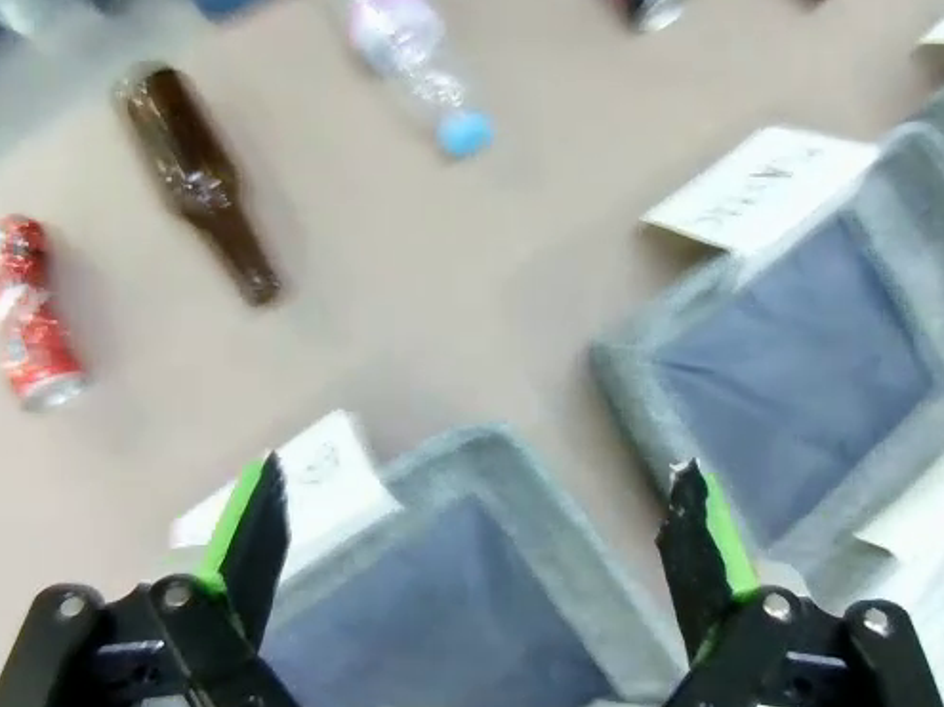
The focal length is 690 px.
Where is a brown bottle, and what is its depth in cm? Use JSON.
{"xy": [182, 147], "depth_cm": 42.8}
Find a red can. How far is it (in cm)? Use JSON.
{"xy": [41, 366], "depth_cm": 39.8}
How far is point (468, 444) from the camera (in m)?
0.373
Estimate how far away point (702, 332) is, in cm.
44.1
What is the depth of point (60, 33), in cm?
145.2
